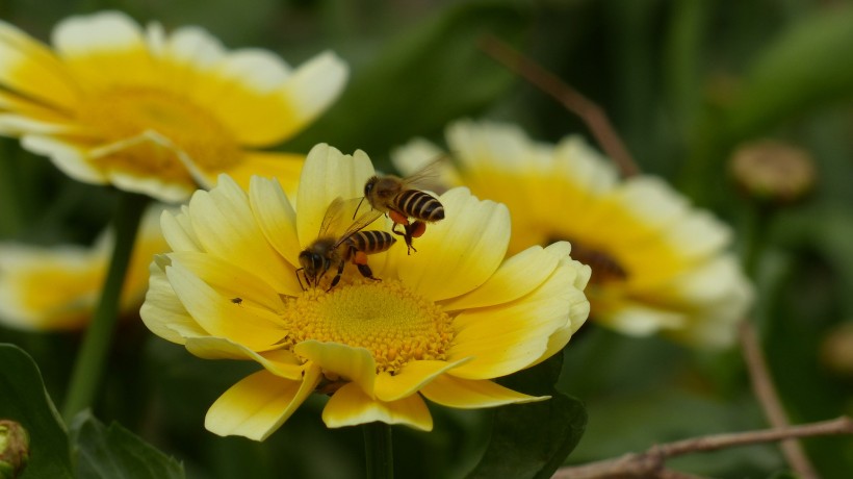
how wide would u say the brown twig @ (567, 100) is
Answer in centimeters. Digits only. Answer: 0.3
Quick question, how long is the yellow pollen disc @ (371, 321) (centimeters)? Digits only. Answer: 1.8
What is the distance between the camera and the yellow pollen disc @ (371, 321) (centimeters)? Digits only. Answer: 18.9
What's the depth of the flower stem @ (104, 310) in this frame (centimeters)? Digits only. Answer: 22.4
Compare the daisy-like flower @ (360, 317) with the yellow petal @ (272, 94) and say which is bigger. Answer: daisy-like flower
